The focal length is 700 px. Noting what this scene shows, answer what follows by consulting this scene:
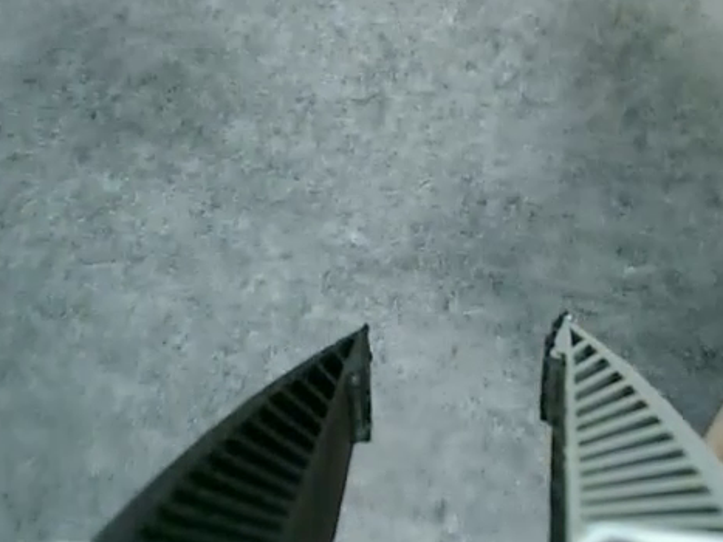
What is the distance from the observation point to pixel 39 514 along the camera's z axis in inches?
10.79

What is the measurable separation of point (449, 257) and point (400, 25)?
0.10m

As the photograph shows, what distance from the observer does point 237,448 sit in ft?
0.34

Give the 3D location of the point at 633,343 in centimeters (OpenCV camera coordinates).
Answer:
(10.7, 2.8, 27.0)

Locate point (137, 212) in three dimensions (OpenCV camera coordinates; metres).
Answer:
(-0.090, -0.024, 0.289)

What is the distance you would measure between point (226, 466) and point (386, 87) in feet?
0.72

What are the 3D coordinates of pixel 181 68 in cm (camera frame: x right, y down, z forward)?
(-7.5, -8.5, 29.6)

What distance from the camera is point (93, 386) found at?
0.28m

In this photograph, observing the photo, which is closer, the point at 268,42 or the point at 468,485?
the point at 468,485

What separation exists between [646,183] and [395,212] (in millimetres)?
103

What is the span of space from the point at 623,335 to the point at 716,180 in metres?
0.07

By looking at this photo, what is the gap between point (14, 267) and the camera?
28.8 cm

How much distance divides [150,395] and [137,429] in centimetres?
1.3

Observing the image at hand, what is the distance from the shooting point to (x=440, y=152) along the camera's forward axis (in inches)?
11.21

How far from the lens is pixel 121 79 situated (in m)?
0.30

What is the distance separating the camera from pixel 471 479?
0.871 ft

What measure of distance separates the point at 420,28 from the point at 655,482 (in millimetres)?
242

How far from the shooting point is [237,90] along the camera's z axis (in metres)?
0.29

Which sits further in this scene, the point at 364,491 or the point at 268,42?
the point at 268,42

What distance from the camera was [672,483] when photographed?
3.45 inches
